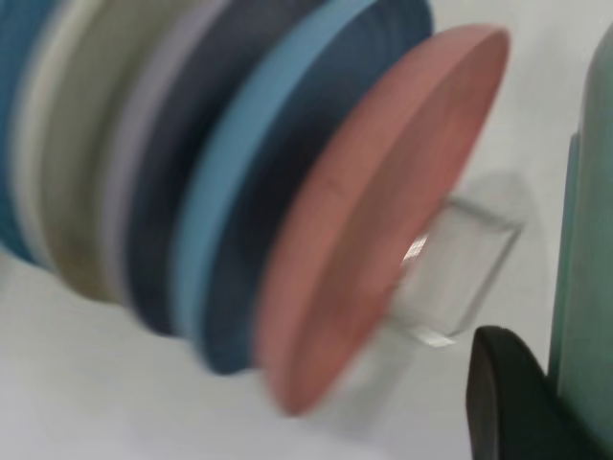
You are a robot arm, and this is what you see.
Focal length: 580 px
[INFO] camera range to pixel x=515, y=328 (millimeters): 367
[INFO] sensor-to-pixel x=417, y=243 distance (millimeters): 382
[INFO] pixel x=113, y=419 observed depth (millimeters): 409
